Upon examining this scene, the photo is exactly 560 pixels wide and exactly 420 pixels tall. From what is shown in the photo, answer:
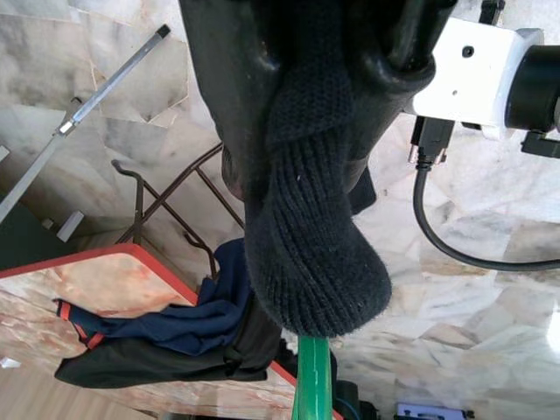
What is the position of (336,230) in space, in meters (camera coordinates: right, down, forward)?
(0.010, 0.003, 0.061)

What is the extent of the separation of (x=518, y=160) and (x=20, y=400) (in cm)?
181.0

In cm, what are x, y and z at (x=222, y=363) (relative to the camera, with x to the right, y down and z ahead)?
(-11.1, 28.8, 68.4)

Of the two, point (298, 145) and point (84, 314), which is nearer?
point (298, 145)

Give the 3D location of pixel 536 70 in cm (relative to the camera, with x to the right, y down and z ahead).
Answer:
(14.2, -8.0, 19.3)

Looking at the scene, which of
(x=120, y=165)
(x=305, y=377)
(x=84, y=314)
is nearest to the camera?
(x=305, y=377)

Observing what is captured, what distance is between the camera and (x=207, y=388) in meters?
0.924

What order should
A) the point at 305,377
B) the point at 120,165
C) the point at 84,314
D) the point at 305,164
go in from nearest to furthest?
the point at 305,164
the point at 305,377
the point at 84,314
the point at 120,165

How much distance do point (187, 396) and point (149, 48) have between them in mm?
980

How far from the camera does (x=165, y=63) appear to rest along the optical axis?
3.302 ft

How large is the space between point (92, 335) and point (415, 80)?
2.751 ft

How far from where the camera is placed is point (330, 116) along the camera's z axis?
0.218 feet

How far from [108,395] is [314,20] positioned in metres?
1.405

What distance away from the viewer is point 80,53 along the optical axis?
40.69 inches

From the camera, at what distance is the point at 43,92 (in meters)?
1.163

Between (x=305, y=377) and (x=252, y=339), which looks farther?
(x=252, y=339)

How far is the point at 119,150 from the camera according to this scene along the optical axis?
1.292 metres

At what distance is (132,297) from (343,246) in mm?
638

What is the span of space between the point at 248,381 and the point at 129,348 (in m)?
0.269

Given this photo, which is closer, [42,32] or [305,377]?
[305,377]

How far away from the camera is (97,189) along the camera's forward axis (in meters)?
1.486

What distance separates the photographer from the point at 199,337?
0.660 m

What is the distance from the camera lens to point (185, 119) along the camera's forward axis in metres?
1.136
